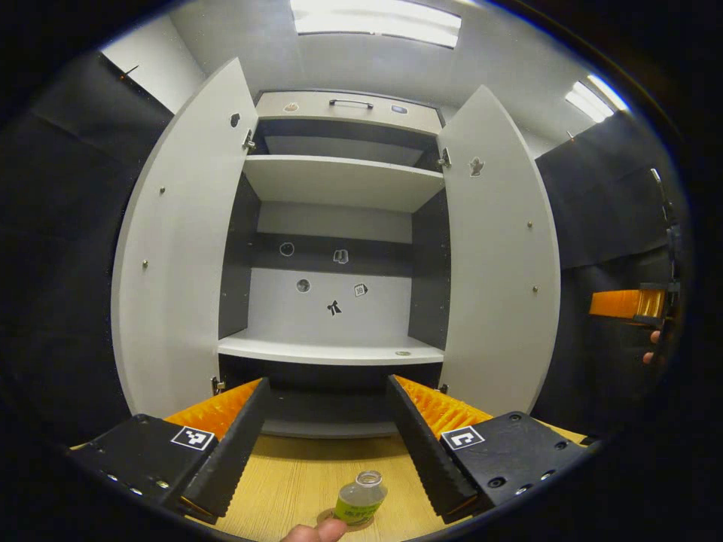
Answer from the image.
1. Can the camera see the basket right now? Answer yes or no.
no
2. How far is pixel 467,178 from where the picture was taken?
41.9 cm or so.
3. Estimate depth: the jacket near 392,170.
I can't find the jacket in this picture.
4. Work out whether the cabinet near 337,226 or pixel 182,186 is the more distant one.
My answer is the cabinet near 337,226.
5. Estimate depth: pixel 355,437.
Roughly 41.1 cm.
